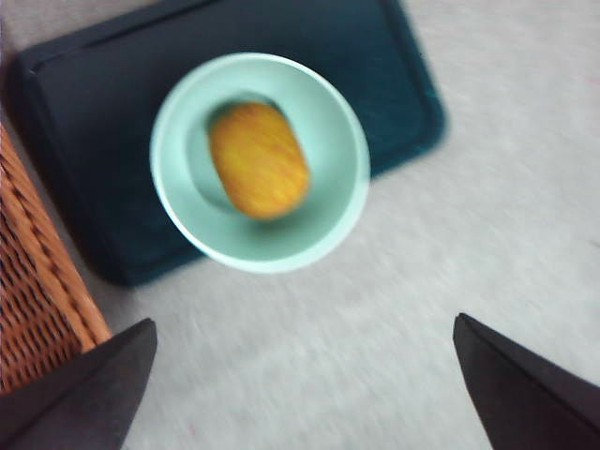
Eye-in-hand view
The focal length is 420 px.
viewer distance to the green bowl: 26 centimetres
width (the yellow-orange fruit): 5 centimetres
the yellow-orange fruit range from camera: 26 centimetres
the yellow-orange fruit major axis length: 8 centimetres
